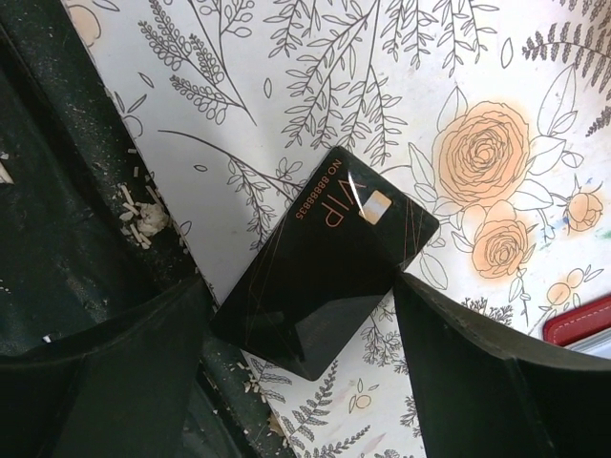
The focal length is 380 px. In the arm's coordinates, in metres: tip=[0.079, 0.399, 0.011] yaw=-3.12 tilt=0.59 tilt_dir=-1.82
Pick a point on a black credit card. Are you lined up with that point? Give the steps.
Black credit card: at (327, 264)
Going straight down, the gripper lands at: (302, 282)
Offset right in the picture ≈ 0.009 m
Offset up in the picture ≈ 0.009 m
Picture right, in the arm's axes = (cos(yaw), sin(yaw)) = (cos(-3.12), sin(-3.12)) = (-1.000, -0.022)
Picture up, in the arm's axes = (-sin(yaw), cos(yaw)) = (0.022, -1.000)
Move = offset right × picture right + offset up × picture up = 0.009 × (-1.000, -0.022) + 0.009 × (0.022, -1.000) = (-0.009, -0.009) m
New position = tip + move = (0.079, 0.399) + (-0.009, -0.009) = (0.070, 0.390) m
Distance to move = √((-0.009)² + (-0.009)²) = 0.013 m
Lined up (within 0.02 m)? 0.013 < 0.02, so yes
